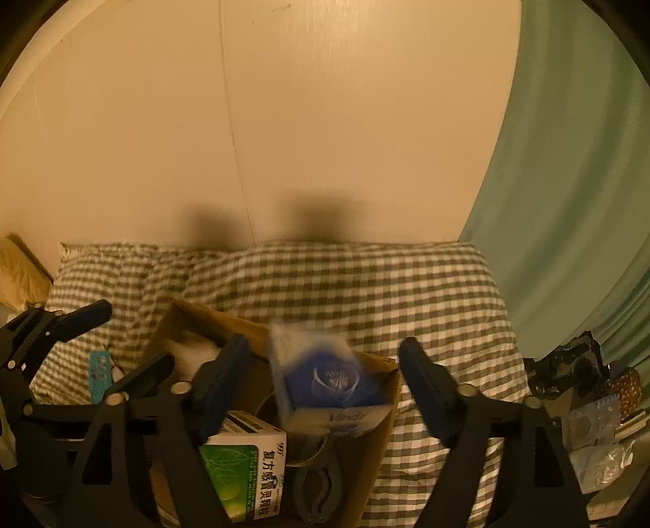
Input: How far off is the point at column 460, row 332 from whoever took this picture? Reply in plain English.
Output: 26.4cm from the camera.
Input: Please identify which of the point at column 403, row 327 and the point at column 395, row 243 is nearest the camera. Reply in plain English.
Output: I'd say the point at column 403, row 327.
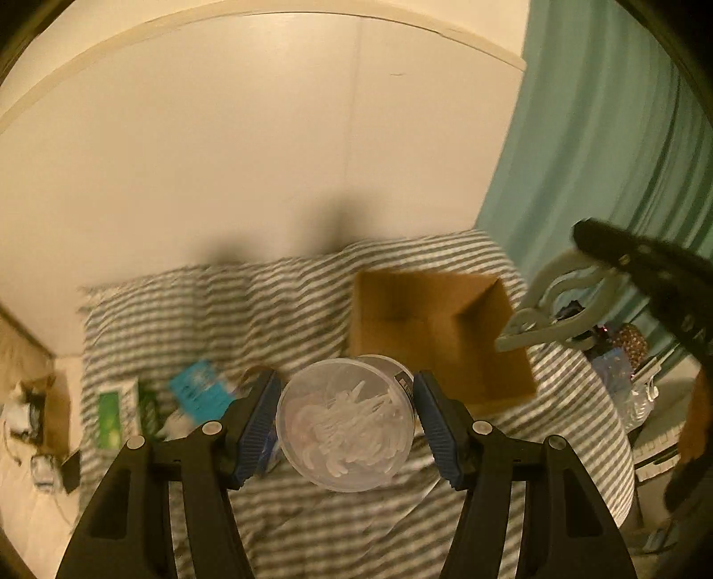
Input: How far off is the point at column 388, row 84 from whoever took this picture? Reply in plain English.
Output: 29.4cm from the camera.
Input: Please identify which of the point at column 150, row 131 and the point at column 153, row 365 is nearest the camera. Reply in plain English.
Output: I'd say the point at column 150, row 131.
